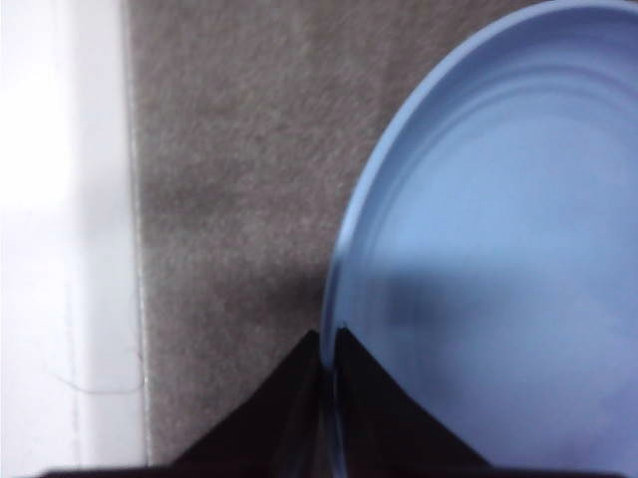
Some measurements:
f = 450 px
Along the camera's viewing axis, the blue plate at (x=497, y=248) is 0.13 m out.
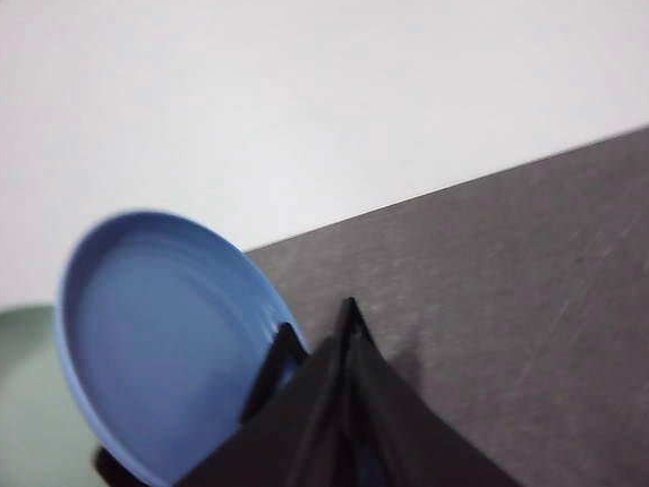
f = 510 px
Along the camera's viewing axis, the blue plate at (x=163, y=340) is 0.34 m out.
